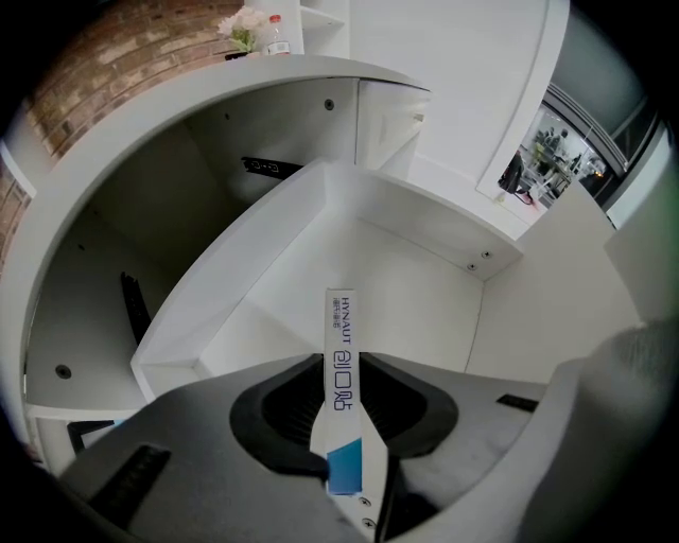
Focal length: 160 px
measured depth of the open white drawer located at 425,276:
203 millimetres
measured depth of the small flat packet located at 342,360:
90 millimetres
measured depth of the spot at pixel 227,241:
135 millimetres
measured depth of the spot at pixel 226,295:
161 millimetres
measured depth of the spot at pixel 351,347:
91 millimetres
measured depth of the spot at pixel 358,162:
207 millimetres
